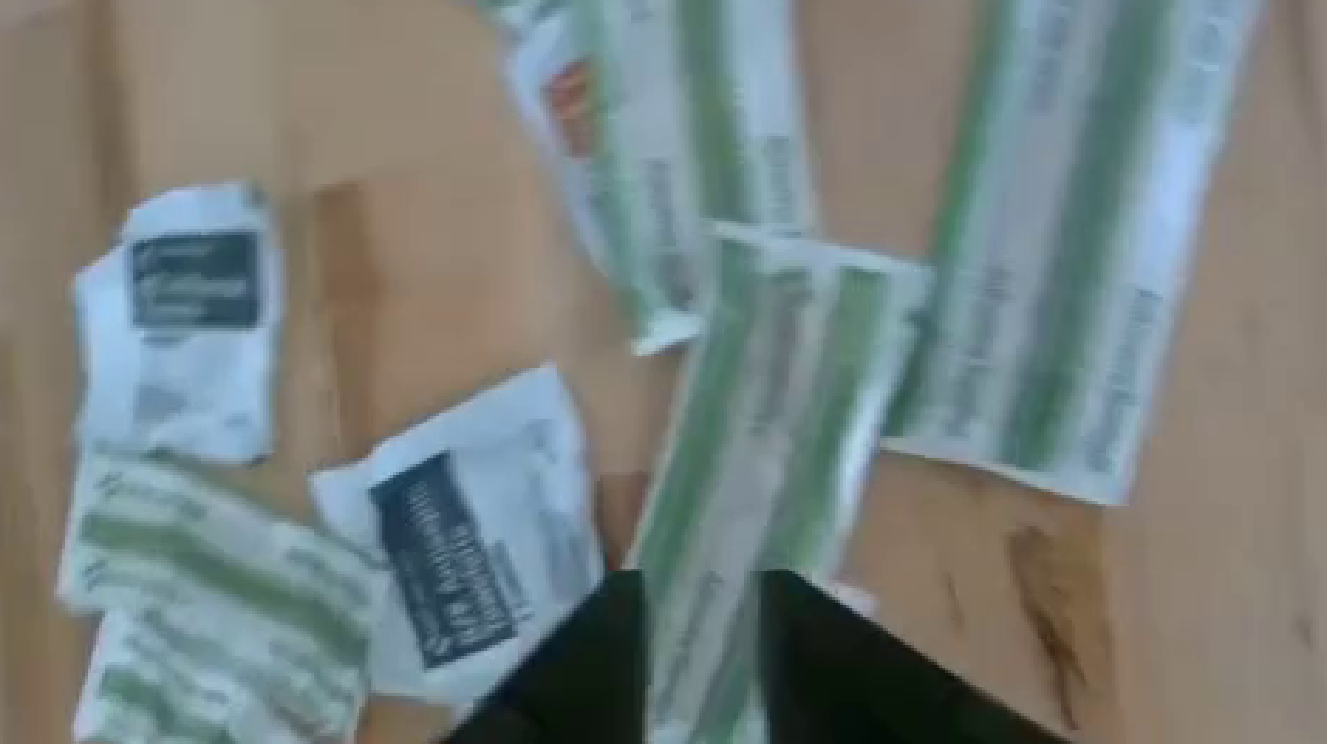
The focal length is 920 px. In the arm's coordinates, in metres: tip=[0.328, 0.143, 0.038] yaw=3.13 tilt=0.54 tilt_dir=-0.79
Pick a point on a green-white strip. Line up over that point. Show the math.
Green-white strip: at (756, 434)
Going straight down, the gripper lands at: (797, 562)
Error right in the image ≈ -0.006 m
Error up in the image ≈ 0.021 m
Image right, in the arm's axes = (cos(yaw), sin(yaw)) = (cos(3.13), sin(3.13)) = (-1.000, 0.012)
Image up, in the arm's axes = (-sin(yaw), cos(yaw)) = (-0.012, -1.000)
Move = error right · image right + error up · image up = -0.006 · (-1.000, 0.012) + 0.021 · (-0.012, -1.000) = (0.006, -0.021) m
Target = tip + move = (0.328, 0.143) + (0.006, -0.021) = (0.334, 0.122) m
Distance to move = √(0.006² + (-0.021)²) = 0.022 m
Lined up to begin with (within 0.02 m)? 0.022 ≥ 0.02, so no
